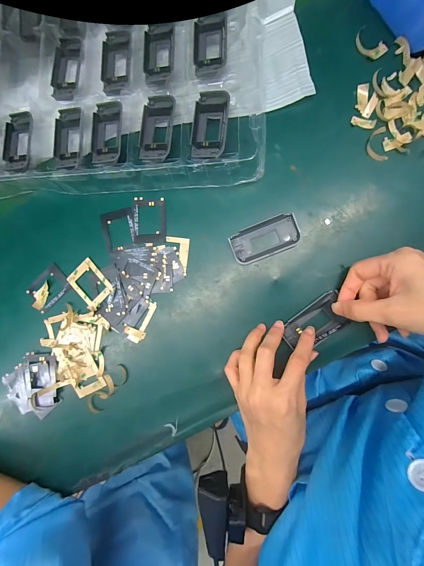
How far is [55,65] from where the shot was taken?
0.33m

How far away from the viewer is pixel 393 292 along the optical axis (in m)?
0.24

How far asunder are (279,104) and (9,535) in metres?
0.54

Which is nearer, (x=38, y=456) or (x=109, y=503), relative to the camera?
(x=38, y=456)

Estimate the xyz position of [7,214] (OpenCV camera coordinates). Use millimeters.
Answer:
(-273, -91, 355)

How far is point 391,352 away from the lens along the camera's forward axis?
1.260ft

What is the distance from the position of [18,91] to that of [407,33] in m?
0.46

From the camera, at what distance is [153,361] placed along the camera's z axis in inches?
12.50

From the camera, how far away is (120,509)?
0.47 m

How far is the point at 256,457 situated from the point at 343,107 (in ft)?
1.25

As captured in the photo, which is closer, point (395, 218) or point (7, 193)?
point (395, 218)

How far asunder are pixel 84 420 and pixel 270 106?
430mm

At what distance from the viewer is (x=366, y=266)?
0.840ft

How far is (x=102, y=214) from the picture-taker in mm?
326

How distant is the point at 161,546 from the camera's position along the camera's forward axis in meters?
0.46

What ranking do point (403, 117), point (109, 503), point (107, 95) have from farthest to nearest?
point (109, 503), point (107, 95), point (403, 117)

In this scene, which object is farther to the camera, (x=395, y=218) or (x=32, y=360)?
(x=32, y=360)

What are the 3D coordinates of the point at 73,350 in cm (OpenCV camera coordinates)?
(-16.9, 8.2, 32.4)

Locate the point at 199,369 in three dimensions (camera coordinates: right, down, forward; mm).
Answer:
(-15, 101, 310)

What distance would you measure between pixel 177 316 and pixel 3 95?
0.36 m

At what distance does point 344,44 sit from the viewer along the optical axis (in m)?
0.29

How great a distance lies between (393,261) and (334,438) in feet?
0.58

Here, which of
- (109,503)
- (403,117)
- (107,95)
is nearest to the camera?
(403,117)
